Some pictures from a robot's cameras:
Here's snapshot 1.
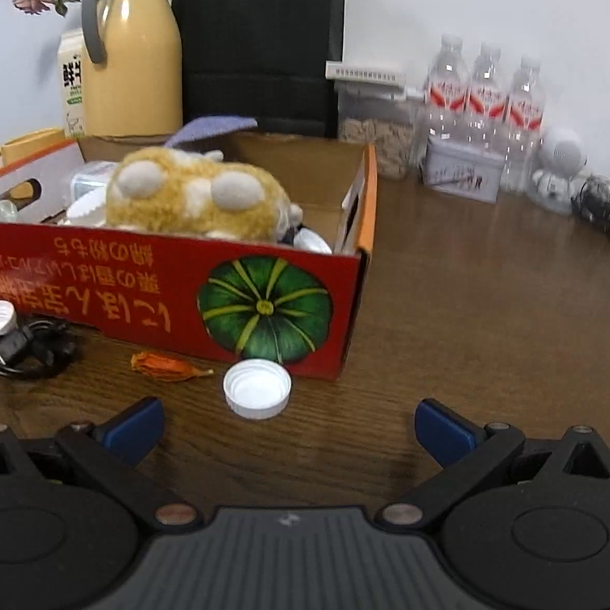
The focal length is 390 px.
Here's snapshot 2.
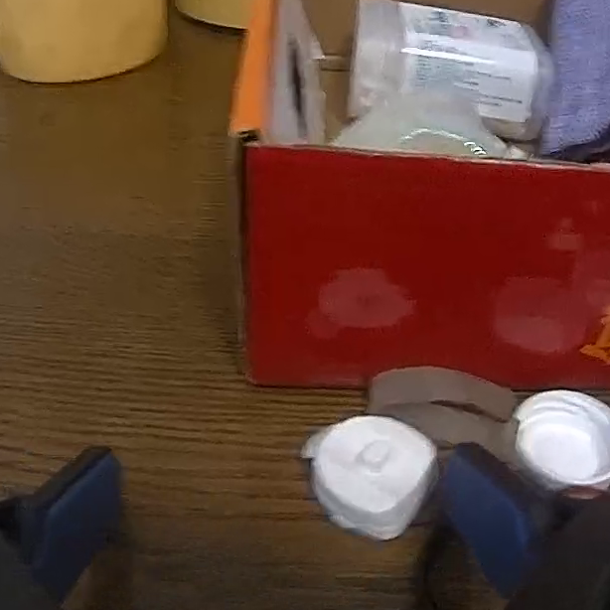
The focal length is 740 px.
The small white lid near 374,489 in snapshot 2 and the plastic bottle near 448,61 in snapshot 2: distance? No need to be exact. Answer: 190 mm
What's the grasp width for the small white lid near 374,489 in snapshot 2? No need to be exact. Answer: 29 mm
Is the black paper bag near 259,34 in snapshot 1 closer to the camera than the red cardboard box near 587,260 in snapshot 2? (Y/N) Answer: N
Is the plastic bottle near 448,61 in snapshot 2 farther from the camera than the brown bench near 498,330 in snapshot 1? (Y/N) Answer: Y
